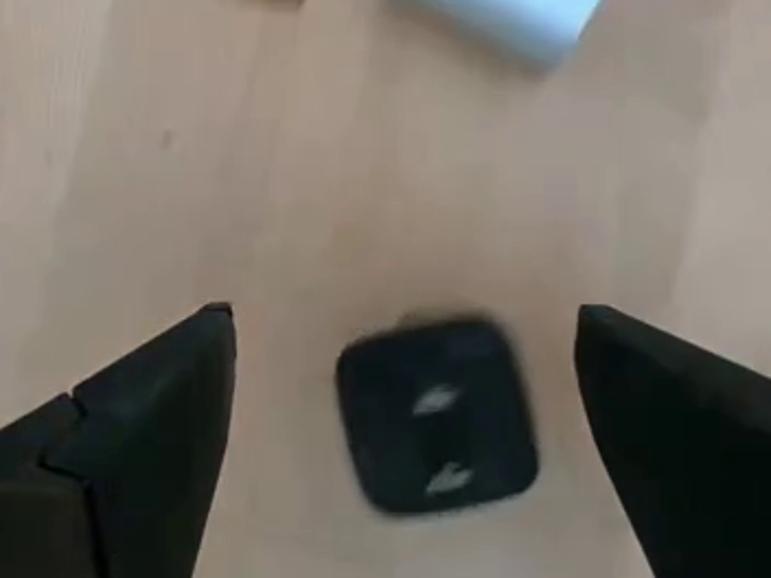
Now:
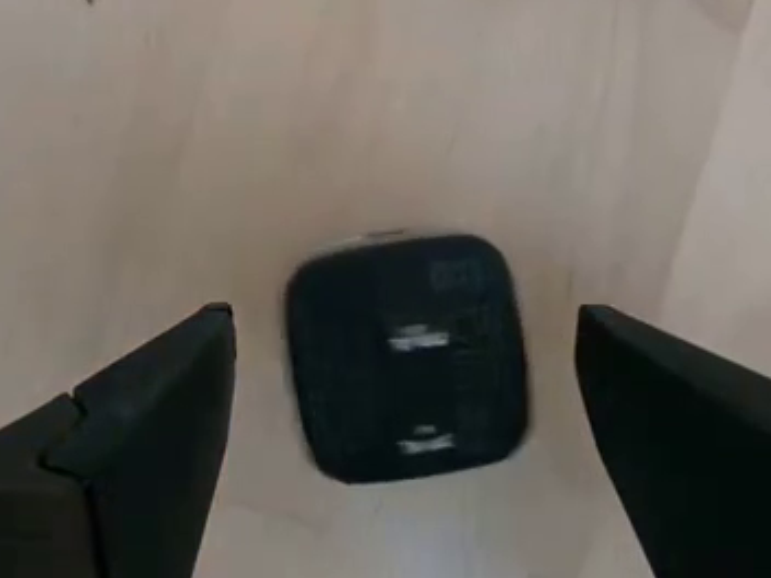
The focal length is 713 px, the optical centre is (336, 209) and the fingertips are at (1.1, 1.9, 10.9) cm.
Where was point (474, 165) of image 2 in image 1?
[486, 250]
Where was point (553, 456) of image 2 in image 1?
[567, 492]
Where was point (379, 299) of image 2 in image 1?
[409, 367]
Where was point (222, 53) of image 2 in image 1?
[275, 171]
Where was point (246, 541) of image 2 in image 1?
[312, 569]
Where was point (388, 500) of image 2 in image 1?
[429, 531]
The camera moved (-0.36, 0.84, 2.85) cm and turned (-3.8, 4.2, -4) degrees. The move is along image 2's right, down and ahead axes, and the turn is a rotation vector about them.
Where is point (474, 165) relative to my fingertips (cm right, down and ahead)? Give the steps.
Match in image 1: (486, 250)
Lens distortion: small
Without the rotation = (486, 250) rotated by (3.8, -4.2, 4) degrees = (430, 211)
Shift in y = 211 - 165 = 46 px
Pixels from centre = 211 - 209 = 2 px
Depth = (focal length · move down - pixels from centre · move ahead) / shift = (713 · 0.84 - 2 · 2.85) / 46 = (598.92 - 5.7) / 46 = 593.22 / 46 = 12.9 cm
Right of the camera = (x - centre x) · depth / focal length = (474 - 336) · 12.9 / 713 = 2.5 cm
Down from the camera = (y - centre y) · depth / focal length = (165 - 209) · 12.9 / 713 = -0.8 cm
Offset = (right, down, depth) - fingertips = (2.5, -0.8, 12.9) - (1.1, 1.9, 10.9) = (1.4, -2.7, 2.0) cm
Is that point where the fingertips would close? no
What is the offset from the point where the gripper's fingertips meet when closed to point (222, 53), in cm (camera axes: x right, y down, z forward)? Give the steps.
Match in image 1: (275, 171)
Lens distortion: small
Without the rotation = (275, 171) rotated by (3.8, -4.2, 4) degrees = (226, 117)
Shift in y = 117 - 53 = 64 px
Pixels from centre = 117 - 209 = -92 px
Depth = (focal length · move down - pixels from centre · move ahead) / shift = (713 · 0.84 - (-92) · 2.85) / 64 = (598.92 - (-262.2)) / 64 = 861.12 / 64 = 13.5 cm
Right of the camera = (x - centre x) · depth / focal length = (222 - 336) · 13.5 / 713 = -2.2 cm
Down from the camera = (y - centre y) · depth / focal length = (53 - 209) · 13.5 / 713 = -3.0 cm
Offset = (right, down, depth) - fingertips = (-2.2, -3.0, 13.5) - (1.1, 1.9, 10.9) = (-3.3, -4.9, 2.6) cm
Is that point where the fingertips would close? no
